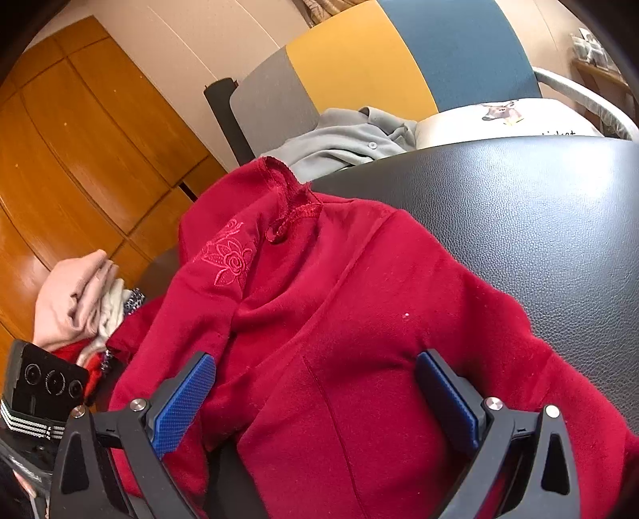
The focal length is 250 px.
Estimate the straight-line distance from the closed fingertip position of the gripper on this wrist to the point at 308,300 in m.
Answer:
0.03

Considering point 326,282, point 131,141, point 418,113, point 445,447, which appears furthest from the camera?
point 131,141

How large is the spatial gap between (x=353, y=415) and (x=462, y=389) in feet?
0.16

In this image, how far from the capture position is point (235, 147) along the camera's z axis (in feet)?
3.42

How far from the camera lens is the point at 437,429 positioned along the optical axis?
0.256 ft

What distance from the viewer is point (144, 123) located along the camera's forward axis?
95.9 cm

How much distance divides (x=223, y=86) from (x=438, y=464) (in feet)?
4.48

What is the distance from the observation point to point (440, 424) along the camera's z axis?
0.08 metres

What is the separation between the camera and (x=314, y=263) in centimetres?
16.1

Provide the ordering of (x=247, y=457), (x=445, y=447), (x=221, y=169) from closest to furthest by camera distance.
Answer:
(x=445, y=447) < (x=247, y=457) < (x=221, y=169)

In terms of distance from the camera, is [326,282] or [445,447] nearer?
[445,447]

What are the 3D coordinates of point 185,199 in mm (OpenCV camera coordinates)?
(-735, -441, 1203)

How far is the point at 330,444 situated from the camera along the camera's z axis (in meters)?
0.09

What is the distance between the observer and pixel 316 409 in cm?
10.3

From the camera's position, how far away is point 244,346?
14.3 centimetres

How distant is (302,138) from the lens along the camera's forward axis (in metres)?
0.60

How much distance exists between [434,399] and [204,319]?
0.13 meters

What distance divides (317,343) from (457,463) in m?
0.09

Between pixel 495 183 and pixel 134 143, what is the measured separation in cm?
154.8

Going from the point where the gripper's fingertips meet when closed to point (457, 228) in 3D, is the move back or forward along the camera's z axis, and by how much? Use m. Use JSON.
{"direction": "forward", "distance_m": 0.025}

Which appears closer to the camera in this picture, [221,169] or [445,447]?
[445,447]

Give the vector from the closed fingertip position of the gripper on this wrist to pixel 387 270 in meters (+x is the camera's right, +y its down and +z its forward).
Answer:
(0.039, -0.040, 0.003)

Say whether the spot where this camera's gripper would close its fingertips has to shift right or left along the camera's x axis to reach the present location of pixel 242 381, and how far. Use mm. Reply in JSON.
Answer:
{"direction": "left", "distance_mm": 40}

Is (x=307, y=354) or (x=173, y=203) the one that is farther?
(x=173, y=203)

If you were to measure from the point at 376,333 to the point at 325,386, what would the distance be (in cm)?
3.5

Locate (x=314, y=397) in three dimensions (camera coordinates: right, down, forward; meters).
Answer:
(0.000, 0.057, 0.106)

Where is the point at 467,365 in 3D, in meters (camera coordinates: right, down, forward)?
(0.070, 0.041, 0.092)
